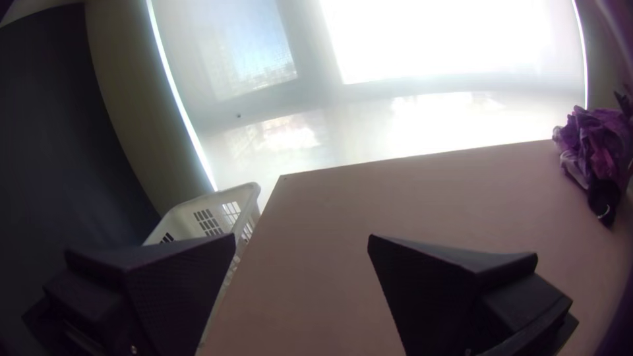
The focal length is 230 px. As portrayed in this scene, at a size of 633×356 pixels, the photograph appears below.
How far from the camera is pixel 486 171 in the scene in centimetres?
42.6

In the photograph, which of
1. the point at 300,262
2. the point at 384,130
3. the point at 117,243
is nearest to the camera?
the point at 300,262

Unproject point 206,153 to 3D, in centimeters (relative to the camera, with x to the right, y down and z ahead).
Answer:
(-40.4, -12.2, 91.3)

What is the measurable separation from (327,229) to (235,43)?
0.67 metres

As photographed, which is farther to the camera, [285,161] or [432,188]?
[285,161]

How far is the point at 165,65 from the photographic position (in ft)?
2.41

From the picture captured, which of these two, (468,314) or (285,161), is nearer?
(468,314)

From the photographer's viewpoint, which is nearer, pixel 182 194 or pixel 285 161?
pixel 285 161

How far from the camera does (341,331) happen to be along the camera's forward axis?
0.822ft

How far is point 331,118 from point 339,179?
25.9cm

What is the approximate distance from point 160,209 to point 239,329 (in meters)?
1.19

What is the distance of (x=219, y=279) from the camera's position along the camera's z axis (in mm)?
88

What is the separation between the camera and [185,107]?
31.95 inches

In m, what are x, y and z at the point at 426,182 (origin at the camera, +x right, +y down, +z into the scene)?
(0.293, 0.000, 0.470)

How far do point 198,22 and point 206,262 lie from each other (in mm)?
887

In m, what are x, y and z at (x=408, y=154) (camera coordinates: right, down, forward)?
(0.381, -0.098, 0.735)

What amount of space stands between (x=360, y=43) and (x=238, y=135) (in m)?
0.55

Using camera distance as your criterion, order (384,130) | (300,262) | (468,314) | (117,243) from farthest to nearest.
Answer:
(117,243) > (384,130) > (300,262) > (468,314)

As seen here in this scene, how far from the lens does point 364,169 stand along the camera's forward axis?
23.30 inches

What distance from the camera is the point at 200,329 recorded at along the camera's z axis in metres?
0.07

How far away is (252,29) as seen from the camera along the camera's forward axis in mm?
619

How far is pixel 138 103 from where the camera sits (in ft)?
2.77

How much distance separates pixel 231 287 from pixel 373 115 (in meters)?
0.64
